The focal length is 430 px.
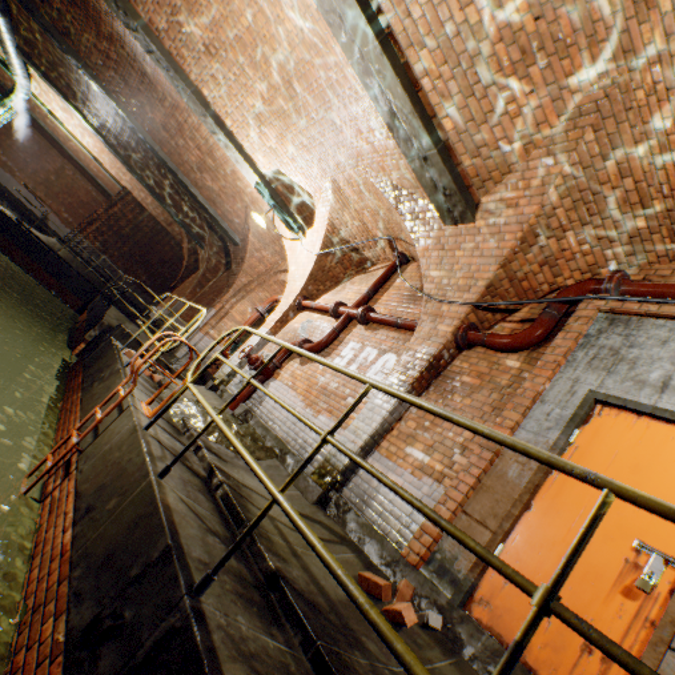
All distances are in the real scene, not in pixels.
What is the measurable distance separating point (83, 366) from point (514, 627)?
8341mm

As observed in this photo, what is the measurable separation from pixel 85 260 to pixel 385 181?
18.6 meters

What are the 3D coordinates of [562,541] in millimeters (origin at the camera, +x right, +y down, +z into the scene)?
(1711, 1547, 3204)

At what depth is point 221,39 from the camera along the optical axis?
691 centimetres

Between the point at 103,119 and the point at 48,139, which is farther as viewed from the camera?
the point at 48,139

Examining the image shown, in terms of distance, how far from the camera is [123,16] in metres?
7.65

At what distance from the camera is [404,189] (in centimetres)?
640

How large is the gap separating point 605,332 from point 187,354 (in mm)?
11436

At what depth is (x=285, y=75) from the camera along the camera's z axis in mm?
6556

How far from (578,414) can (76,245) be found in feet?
73.2

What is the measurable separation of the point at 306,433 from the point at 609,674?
4349mm

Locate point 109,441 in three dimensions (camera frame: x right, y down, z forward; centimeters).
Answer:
(-212, 97, 401)

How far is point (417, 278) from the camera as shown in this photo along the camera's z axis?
757 cm

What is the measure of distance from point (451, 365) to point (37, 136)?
31.9 meters

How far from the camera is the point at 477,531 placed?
11.9 ft

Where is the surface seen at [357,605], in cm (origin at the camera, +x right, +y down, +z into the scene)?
(7, 91, 144)

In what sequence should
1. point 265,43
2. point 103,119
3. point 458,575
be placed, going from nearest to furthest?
1. point 458,575
2. point 265,43
3. point 103,119

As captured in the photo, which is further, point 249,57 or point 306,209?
point 306,209

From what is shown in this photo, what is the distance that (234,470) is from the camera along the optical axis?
4793 mm

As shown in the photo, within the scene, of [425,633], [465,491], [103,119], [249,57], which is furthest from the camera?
[103,119]

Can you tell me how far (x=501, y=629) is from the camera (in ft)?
10.0

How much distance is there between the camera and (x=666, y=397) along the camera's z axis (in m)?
3.45

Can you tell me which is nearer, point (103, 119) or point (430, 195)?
point (430, 195)
